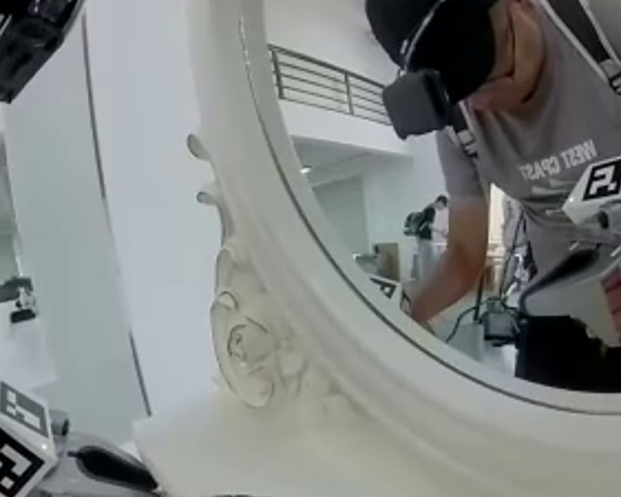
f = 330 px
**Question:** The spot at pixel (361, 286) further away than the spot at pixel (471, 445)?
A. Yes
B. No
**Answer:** A.

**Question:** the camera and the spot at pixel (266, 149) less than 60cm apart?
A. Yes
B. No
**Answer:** A.

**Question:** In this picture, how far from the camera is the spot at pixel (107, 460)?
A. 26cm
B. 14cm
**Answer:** A.

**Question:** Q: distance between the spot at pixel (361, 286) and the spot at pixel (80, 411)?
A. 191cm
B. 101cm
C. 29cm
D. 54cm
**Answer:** B.

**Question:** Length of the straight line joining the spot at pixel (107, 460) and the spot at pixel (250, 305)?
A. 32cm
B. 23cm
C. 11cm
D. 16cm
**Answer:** B.

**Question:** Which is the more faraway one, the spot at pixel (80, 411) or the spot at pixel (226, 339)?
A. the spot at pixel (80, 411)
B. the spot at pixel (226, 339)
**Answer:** A.

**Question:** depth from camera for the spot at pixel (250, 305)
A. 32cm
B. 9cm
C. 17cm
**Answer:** A.

